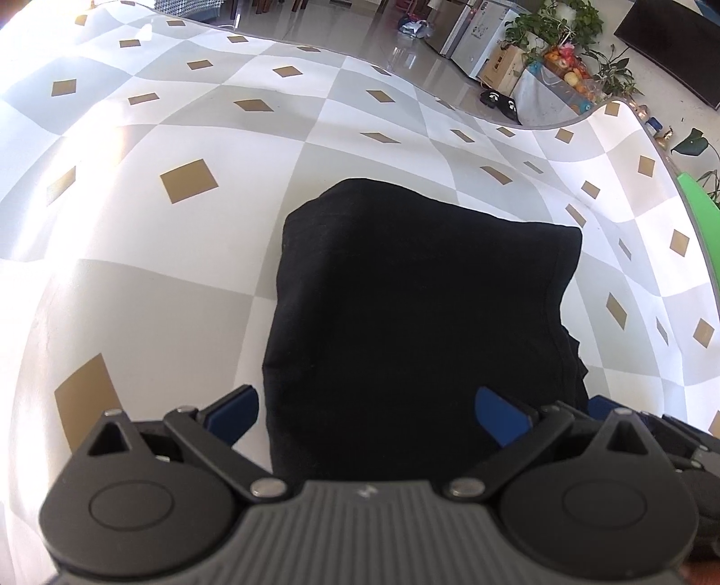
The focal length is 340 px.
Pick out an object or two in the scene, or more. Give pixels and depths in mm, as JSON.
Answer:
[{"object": "checked tablecloth", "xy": [135, 288], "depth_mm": 176}, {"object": "black garment", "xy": [419, 324], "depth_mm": 205}]

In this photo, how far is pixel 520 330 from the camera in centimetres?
22.8

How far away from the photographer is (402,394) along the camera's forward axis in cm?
18.4

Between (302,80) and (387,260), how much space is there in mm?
435

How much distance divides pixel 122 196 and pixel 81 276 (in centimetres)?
8.0

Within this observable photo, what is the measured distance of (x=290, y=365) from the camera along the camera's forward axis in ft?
0.565

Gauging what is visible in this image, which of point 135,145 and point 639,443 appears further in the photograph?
point 135,145

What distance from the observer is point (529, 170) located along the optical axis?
1.850 feet

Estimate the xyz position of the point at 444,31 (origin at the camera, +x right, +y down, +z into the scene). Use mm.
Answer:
(686, -2469, 2138)

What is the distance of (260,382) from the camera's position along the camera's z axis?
0.582 ft

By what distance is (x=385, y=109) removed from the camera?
47.7 cm

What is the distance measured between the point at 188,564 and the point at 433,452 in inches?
6.13

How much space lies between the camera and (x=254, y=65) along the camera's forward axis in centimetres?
45.5

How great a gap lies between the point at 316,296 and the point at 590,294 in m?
0.355

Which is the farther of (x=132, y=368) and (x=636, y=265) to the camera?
(x=636, y=265)

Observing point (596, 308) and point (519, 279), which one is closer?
point (519, 279)

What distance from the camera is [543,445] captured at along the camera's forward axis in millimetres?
71

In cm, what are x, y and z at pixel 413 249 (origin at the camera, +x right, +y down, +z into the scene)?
(3.0, -4.0, 21.6)
